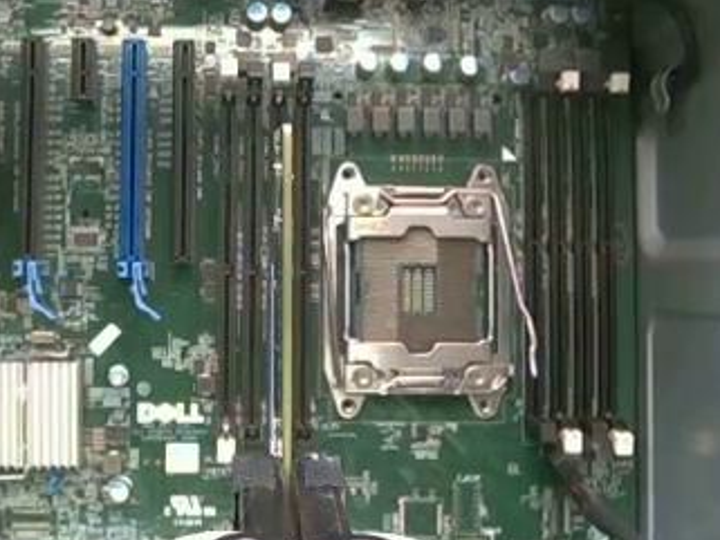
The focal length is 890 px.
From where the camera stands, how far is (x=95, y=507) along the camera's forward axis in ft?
1.141

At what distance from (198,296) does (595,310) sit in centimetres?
16.2

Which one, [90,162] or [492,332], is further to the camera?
[492,332]

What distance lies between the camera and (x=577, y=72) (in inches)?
14.07

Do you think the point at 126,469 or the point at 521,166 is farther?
the point at 521,166

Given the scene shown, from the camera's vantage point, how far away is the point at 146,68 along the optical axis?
0.347 metres

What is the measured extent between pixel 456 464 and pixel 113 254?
0.163m

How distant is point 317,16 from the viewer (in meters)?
0.362

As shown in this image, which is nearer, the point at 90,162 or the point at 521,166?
the point at 90,162

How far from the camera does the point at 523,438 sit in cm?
37.5

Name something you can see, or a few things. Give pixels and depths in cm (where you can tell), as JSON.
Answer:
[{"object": "ram", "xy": [290, 274]}, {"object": "motherboard", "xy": [429, 97], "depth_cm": 36.8}, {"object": "processor socket", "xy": [418, 290], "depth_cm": 36.5}]

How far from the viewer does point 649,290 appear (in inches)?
14.82

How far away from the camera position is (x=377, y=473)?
14.40 inches

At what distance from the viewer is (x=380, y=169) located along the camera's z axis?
36.5 centimetres

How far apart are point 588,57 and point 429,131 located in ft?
0.248

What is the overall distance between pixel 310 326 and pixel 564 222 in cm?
11.2

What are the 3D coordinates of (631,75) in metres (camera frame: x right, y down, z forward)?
(0.113, -0.082, 0.383)

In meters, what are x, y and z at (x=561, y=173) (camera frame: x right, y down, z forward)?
(0.082, -0.040, 0.375)
